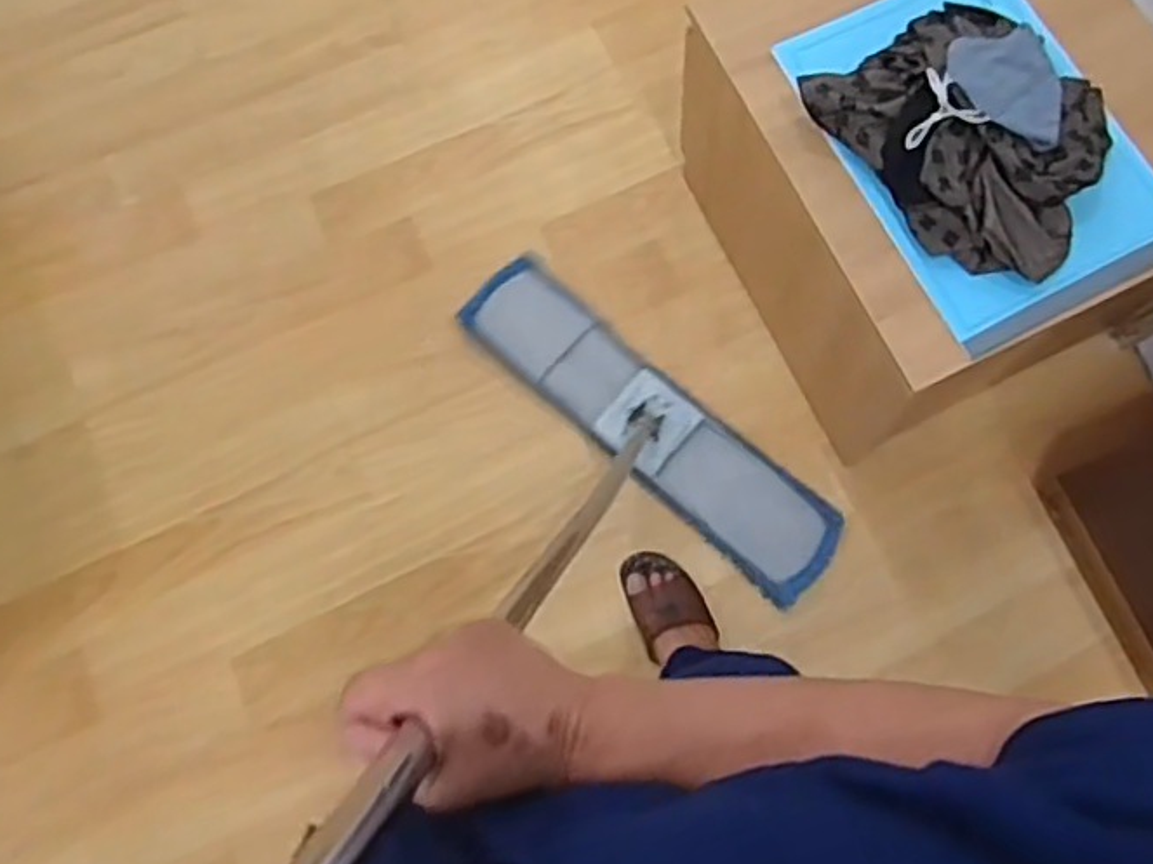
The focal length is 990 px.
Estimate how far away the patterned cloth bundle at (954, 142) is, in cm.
102.0
